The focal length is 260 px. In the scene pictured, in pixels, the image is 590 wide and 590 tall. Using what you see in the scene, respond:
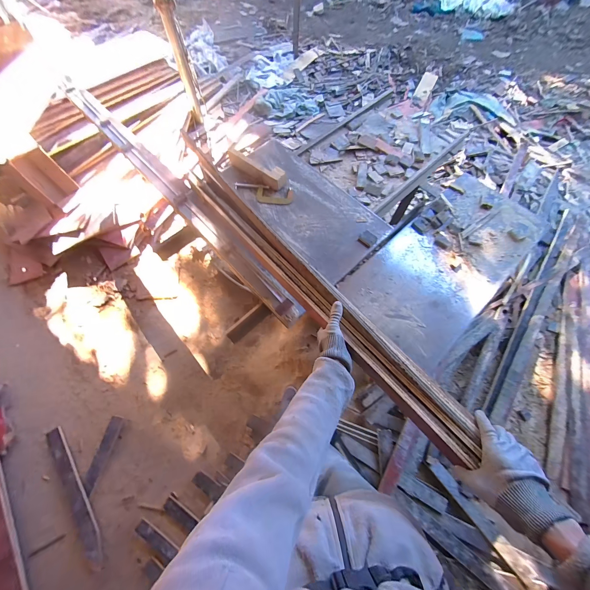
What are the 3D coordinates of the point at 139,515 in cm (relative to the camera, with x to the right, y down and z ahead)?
(-73.6, 104.4, 122.5)

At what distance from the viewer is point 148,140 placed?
6.622 ft

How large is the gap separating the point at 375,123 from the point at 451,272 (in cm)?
86.9

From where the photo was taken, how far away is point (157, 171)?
1.059 metres

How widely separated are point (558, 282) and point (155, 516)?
102.95 inches

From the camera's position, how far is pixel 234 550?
0.748 ft

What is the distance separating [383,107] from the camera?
1403mm

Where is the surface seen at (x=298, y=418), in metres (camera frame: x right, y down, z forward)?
(0.005, 0.201, 0.419)

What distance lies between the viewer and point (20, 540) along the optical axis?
108.5cm

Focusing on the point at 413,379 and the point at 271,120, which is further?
the point at 271,120

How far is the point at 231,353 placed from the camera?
1.544 metres

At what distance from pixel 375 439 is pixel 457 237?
0.979 metres

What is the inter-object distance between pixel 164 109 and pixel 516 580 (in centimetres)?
345.1

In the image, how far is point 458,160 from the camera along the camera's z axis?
1926 millimetres

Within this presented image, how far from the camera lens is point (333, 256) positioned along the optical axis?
3.118 ft

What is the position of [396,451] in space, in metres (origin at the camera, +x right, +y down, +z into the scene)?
(0.479, 0.735, 1.213)

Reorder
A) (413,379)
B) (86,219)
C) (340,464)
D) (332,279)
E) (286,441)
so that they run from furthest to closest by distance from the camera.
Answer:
(86,219), (332,279), (340,464), (413,379), (286,441)

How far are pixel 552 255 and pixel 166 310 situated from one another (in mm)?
2462

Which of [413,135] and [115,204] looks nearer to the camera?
[413,135]

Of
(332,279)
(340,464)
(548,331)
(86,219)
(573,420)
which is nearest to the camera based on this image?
(340,464)

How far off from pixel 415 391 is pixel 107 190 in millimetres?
2148

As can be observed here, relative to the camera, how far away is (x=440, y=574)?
1.252 feet

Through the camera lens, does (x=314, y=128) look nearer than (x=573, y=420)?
No
